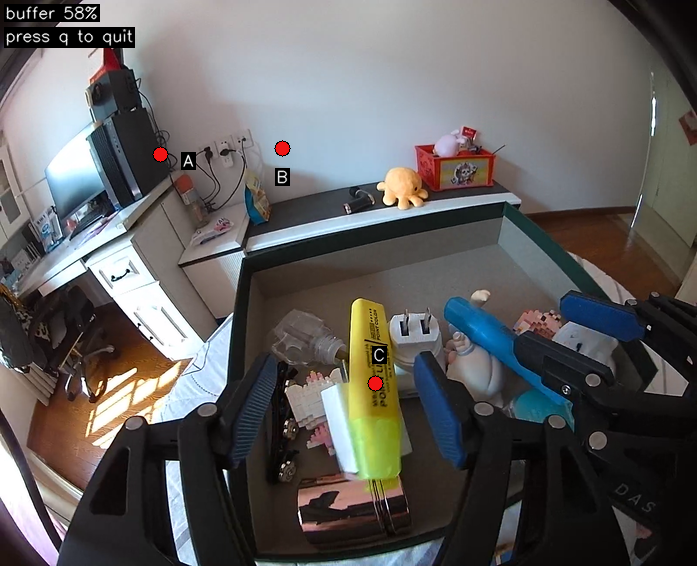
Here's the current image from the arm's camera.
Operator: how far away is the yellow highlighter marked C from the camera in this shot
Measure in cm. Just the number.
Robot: 12.2
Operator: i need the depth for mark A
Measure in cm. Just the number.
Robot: 87.3
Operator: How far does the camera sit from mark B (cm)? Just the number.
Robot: 106.1
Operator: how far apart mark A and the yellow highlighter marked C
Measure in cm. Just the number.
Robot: 127.6
